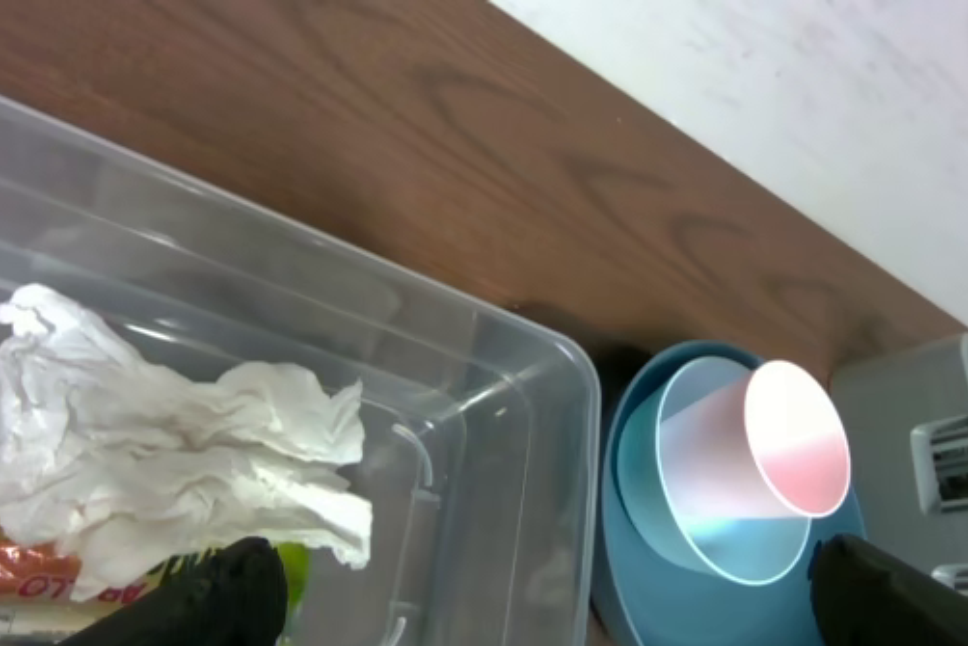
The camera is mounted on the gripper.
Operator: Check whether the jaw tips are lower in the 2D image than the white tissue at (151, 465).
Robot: Yes
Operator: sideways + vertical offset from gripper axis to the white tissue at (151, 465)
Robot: Left: 127 mm / down: 51 mm
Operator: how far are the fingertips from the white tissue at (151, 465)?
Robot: Around 165 mm
